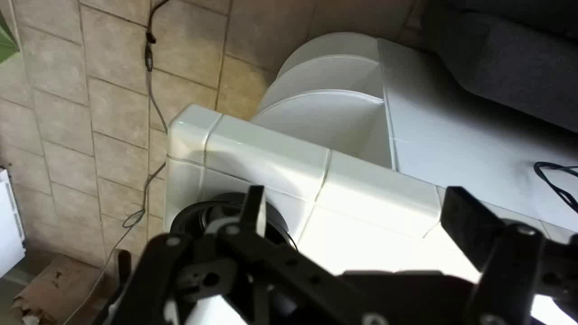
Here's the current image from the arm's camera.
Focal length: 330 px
> Next, the distance between the bowl @ [180, 220] and the surface at [253, 20].
1. 212.4cm
2. 97.6cm
2.
> In this picture, how far from the camera is the surface at [86, 101]?
1. 157.4cm
2. 55.7cm
3. 93.6cm
4. 264.8cm
1.
> How far off is the bowl @ [180, 220] from whoever took this picture?
1. 44.0cm
2. 20.9cm
3. 10.0cm
4. 4.8cm
1.
> Need depth of the surface at [537, 178] from the camera.
1. 38.7cm
2. 62.2cm
2.
> What distance separates the surface at [351, 290] from the surface at [343, 227]?
1. 82.2cm
2. 38.9cm
2.
